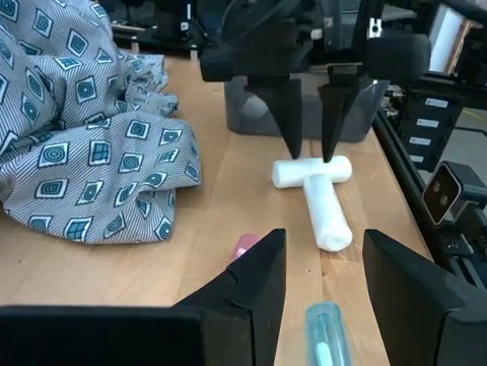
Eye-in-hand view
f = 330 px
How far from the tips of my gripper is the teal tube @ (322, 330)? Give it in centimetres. 8.9
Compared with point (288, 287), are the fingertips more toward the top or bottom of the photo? top
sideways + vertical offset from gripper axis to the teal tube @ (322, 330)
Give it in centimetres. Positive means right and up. 0.6, -7.8
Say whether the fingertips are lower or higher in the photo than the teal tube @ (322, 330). higher
